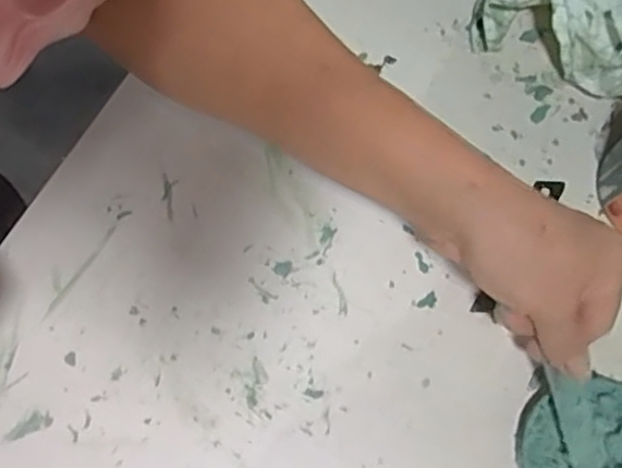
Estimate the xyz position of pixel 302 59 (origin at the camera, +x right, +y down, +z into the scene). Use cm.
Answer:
(-0.4, -7.9, 30.7)

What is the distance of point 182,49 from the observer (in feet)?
1.02

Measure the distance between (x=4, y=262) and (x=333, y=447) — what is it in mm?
219

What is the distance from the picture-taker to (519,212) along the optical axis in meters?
0.32

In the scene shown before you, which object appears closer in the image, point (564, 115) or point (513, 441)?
point (513, 441)

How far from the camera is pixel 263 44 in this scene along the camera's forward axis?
12.01 inches

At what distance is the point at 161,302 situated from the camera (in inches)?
15.69

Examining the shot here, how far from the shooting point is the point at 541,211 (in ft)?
1.06

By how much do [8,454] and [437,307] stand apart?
0.25 metres

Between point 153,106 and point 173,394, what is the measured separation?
0.593 feet

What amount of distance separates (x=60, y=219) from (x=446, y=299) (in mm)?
237

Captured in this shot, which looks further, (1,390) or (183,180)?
(183,180)

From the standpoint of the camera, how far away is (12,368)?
0.38 meters

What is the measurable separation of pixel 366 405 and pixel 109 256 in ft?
0.57

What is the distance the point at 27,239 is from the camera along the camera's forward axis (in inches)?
15.89

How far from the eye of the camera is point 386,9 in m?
0.48

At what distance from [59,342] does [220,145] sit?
6.01 inches

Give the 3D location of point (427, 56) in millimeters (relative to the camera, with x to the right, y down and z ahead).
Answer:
(79, -122, 468)

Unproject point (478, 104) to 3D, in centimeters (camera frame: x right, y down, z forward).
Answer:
(11.0, -8.6, 45.4)

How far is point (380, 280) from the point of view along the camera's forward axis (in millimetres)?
410
